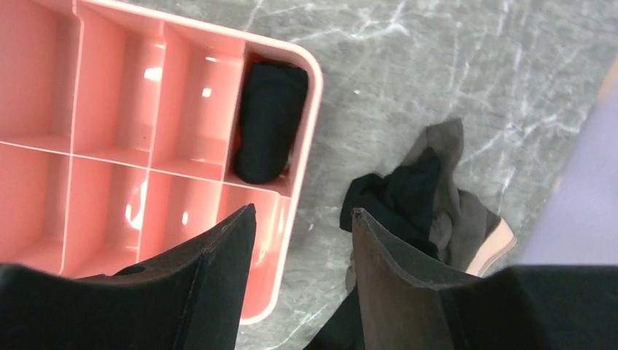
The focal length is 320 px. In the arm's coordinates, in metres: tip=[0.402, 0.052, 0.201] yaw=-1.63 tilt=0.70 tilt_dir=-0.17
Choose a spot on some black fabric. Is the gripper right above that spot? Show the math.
Black fabric: pixel (273, 98)
Going straight down, the gripper lands at: (296, 174)
Gap right in the image: about -0.018 m
Gap up in the image: about 0.061 m
Image right, in the arm's axes = (cos(yaw), sin(yaw)) = (cos(-1.63), sin(-1.63)) = (-0.059, -0.998)
Image up, in the arm's axes = (-sin(yaw), cos(yaw)) = (0.998, -0.059)
Move = gap right * image right + gap up * image up = -0.018 * (-0.059, -0.998) + 0.061 * (0.998, -0.059) = (0.062, 0.014) m
Target = tip + move = (0.402, 0.052) + (0.062, 0.014) = (0.464, 0.066) m
Length of the move = sqrt(0.062^2 + 0.014^2) = 0.064 m
Lined up (within 0.02 m)? 0.064 >= 0.02, so no
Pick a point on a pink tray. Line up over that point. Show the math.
Pink tray: pixel (123, 73)
Going straight down, the gripper lands at: (296, 174)
Gap right in the image: about -0.161 m
Gap up in the image: about 0.088 m
Image right, in the arm's axes = (cos(yaw), sin(yaw)) = (cos(-1.63), sin(-1.63)) = (-0.059, -0.998)
Image up, in the arm's axes = (-sin(yaw), cos(yaw)) = (0.998, -0.059)
Move = gap right * image right + gap up * image up = -0.161 * (-0.059, -0.998) + 0.088 * (0.998, -0.059) = (0.097, 0.155) m
Target = tip + move = (0.402, 0.052) + (0.097, 0.155) = (0.499, 0.207) m
Length of the move = sqrt(0.097^2 + 0.155^2) = 0.183 m
Already lined up (within 0.02 m)? 0.183 >= 0.02, so no
